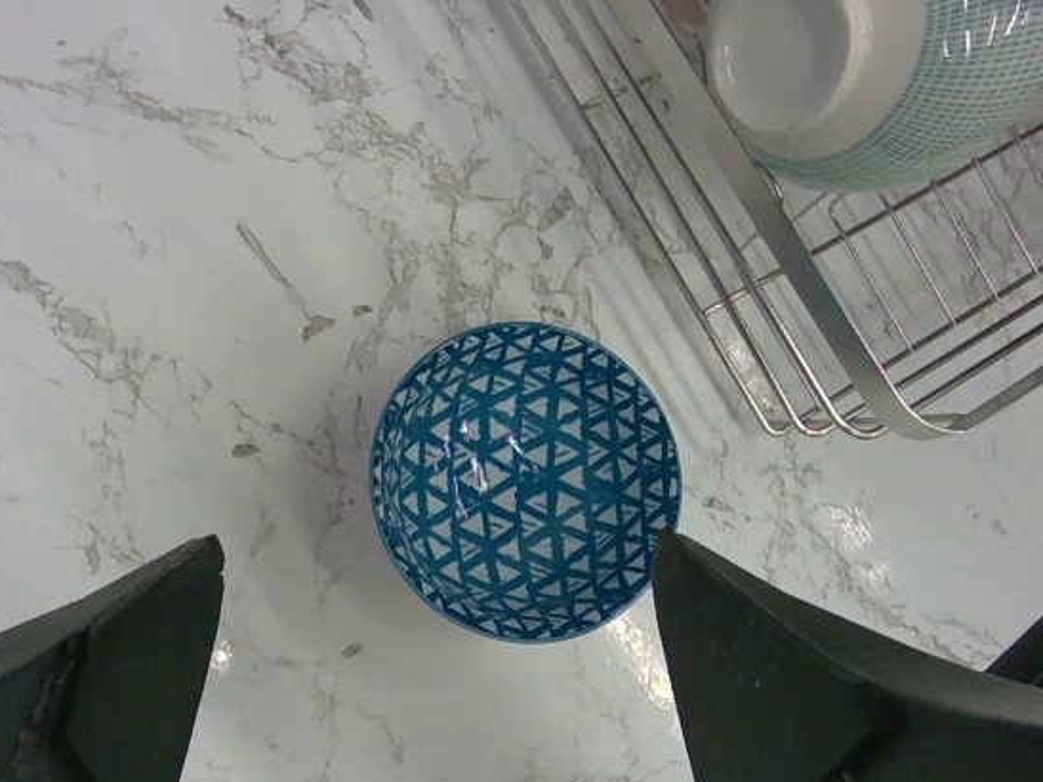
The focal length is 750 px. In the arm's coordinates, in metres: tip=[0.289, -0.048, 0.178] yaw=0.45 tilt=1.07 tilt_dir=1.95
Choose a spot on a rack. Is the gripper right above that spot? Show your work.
Rack: at (862, 285)
Where the gripper would land: (397, 573)
Error right in the picture ≈ 0.241 m
Error up in the picture ≈ 0.147 m
Picture right, in the arm's axes = (cos(yaw), sin(yaw)) = (cos(0.45), sin(0.45)) = (0.900, 0.435)
Picture up, in the arm's axes = (-sin(yaw), cos(yaw)) = (-0.435, 0.900)
Move = error right × picture right + error up × picture up = 0.241 × (0.900, 0.435) + 0.147 × (-0.435, 0.900) = (0.153, 0.237) m
Goal = tip + move = (0.289, -0.048) + (0.153, 0.237) = (0.442, 0.189) m
Length of the move = √(0.153² + 0.237²) = 0.282 m
Lined up (within 0.02 m)? 0.282 ≥ 0.02, so no
